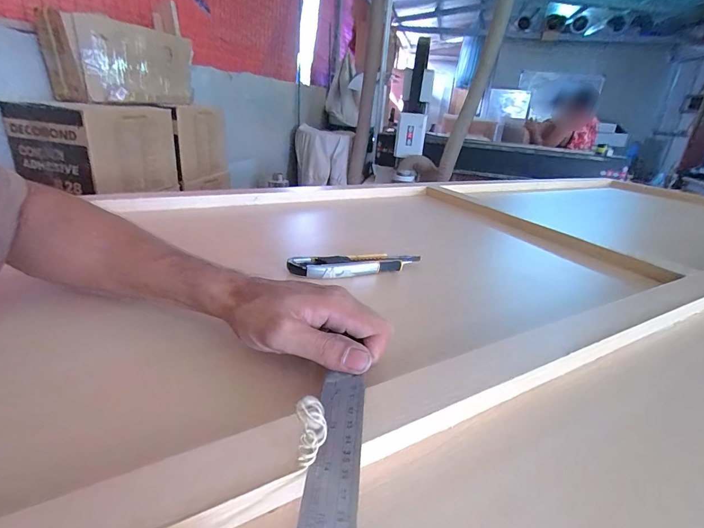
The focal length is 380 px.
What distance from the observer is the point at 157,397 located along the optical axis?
24.8 centimetres

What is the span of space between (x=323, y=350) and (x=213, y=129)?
138.3cm

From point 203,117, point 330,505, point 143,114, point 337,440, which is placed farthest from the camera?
point 203,117

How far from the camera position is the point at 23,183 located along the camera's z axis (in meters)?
0.324

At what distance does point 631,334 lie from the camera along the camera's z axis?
1.129 feet

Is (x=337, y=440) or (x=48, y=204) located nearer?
(x=337, y=440)

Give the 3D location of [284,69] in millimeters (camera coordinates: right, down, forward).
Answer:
(-469, -1349, 2605)

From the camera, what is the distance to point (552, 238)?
1.971ft

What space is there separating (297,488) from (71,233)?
11.02 inches

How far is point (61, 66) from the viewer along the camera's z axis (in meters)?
1.057

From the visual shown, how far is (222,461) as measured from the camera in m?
0.195

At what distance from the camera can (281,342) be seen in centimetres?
24.6

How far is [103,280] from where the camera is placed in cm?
32.2

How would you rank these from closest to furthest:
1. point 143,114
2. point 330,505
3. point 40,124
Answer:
point 330,505
point 40,124
point 143,114

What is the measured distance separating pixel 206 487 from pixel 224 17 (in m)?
2.397

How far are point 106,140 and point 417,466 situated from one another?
118.0 centimetres

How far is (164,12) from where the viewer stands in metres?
1.452

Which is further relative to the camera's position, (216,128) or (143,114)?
(216,128)

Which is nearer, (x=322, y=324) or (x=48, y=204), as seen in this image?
(x=322, y=324)

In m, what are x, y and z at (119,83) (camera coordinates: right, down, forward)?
(-0.677, -0.527, 1.095)

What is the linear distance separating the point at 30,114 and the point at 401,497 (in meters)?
1.250

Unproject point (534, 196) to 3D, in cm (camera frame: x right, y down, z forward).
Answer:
(49.6, -18.4, 101.9)

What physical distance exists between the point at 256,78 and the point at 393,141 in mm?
1043
